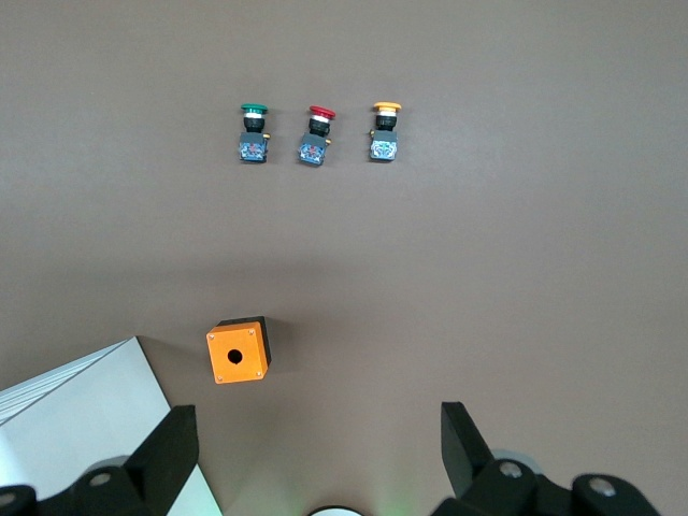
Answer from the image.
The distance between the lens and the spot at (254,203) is 24.7 inches.
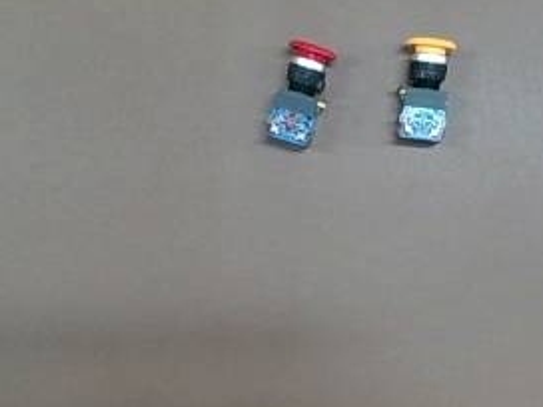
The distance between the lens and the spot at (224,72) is 25.3 inches.
